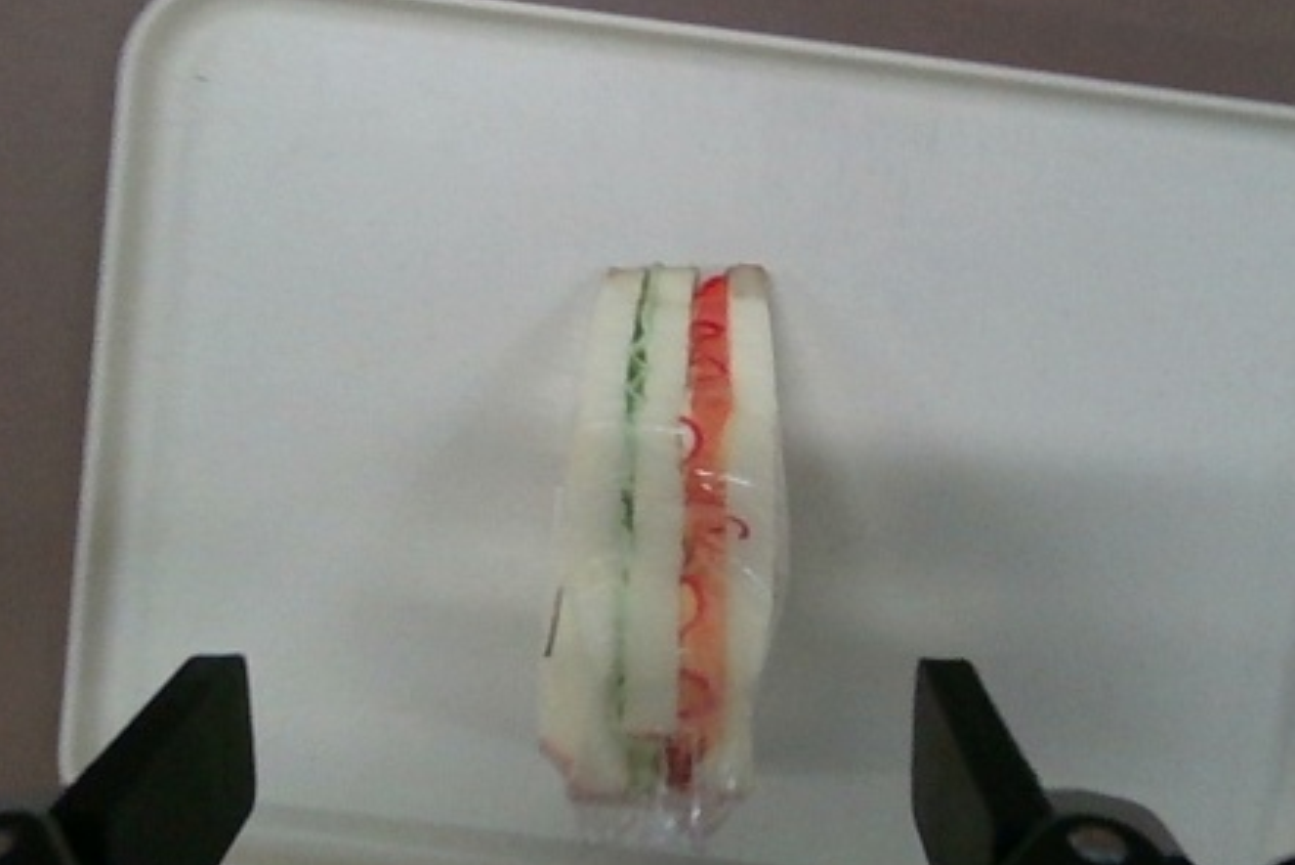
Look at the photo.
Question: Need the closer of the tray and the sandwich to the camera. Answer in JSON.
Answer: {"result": "sandwich"}

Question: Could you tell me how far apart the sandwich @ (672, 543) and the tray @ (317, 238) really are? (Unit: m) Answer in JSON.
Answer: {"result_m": 0.147}

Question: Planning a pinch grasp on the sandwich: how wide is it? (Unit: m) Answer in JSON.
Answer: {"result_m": 0.052}

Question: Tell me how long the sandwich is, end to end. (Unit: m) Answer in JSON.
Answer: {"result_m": 0.124}

